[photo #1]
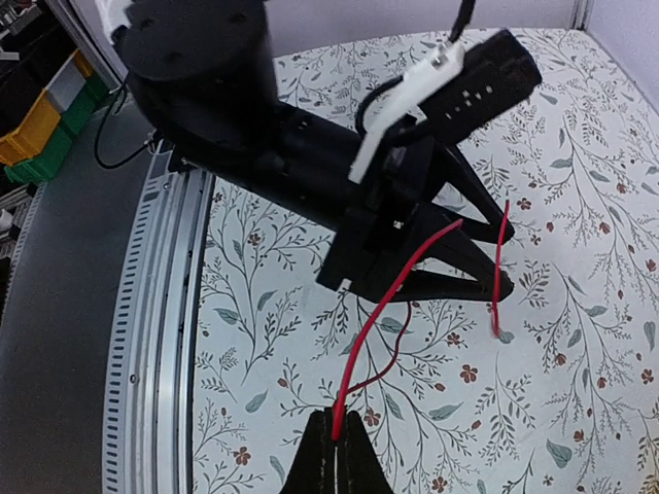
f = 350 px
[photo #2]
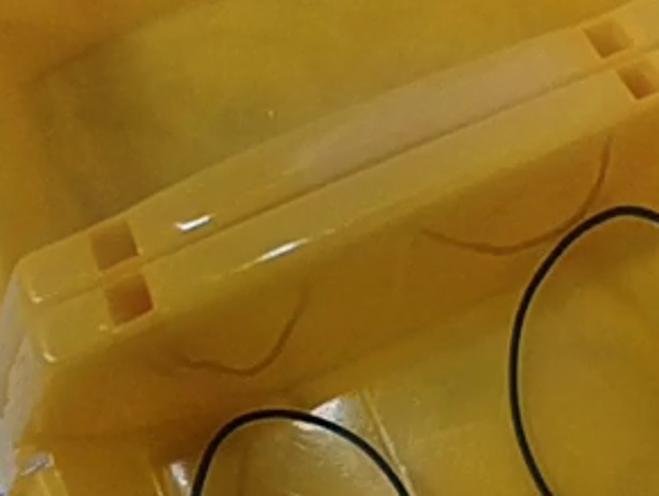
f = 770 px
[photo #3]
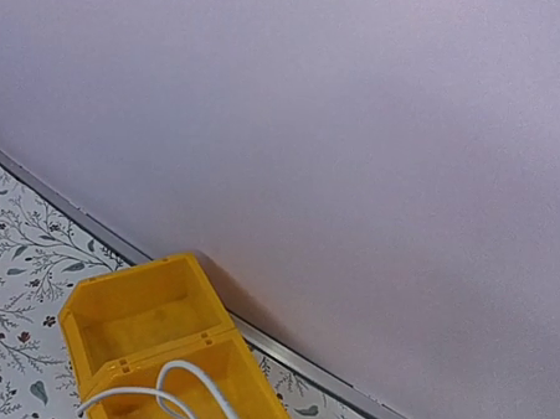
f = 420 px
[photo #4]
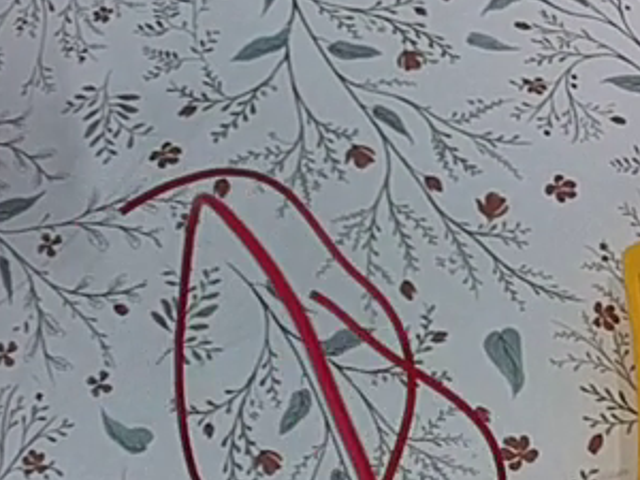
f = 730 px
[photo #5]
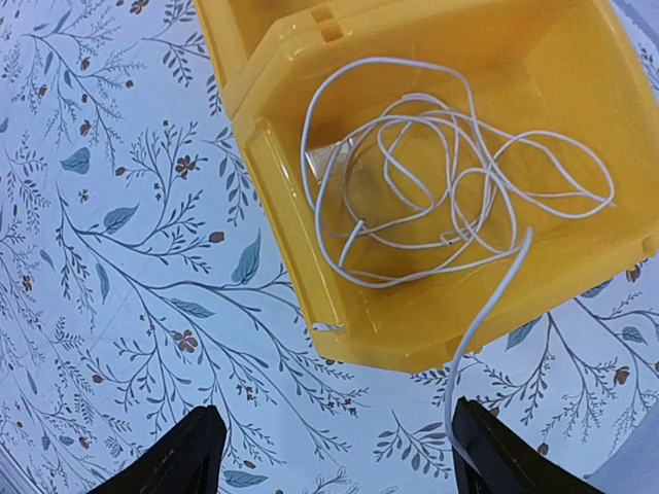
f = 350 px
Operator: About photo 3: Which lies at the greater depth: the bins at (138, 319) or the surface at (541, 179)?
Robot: the bins at (138, 319)
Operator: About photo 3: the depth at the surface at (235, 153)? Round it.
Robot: 0.41 meters
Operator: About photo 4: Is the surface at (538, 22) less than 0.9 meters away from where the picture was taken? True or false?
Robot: true
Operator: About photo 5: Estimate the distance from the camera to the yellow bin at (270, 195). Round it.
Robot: 0.15 meters
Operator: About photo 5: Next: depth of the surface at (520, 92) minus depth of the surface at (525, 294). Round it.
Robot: 0.06 meters
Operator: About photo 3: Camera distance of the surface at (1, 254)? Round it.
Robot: 0.53 meters
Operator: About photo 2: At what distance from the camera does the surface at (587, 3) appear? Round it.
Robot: 0.17 meters
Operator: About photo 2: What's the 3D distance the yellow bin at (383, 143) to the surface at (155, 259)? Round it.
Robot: 0.04 meters
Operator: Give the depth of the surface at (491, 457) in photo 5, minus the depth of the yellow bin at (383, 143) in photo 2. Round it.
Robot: -0.05 meters
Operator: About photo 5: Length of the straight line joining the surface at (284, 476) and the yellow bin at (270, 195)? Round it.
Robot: 0.18 meters
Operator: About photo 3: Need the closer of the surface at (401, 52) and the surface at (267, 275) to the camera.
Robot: the surface at (401, 52)
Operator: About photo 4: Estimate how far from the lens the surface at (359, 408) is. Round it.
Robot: 0.32 meters
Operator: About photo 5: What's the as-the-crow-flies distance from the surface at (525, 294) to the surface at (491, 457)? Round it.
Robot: 0.06 meters
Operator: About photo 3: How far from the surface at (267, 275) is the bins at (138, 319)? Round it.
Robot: 0.17 meters
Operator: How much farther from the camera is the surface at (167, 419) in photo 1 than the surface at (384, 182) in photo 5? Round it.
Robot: 0.14 meters
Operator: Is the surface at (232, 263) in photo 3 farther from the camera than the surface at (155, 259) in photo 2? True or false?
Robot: true
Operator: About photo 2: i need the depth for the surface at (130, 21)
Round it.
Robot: 0.22 meters
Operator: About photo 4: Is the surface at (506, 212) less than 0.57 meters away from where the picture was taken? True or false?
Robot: true
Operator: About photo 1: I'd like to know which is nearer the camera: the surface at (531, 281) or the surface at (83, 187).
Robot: the surface at (531, 281)
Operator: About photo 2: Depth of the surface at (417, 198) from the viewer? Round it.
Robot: 0.12 meters
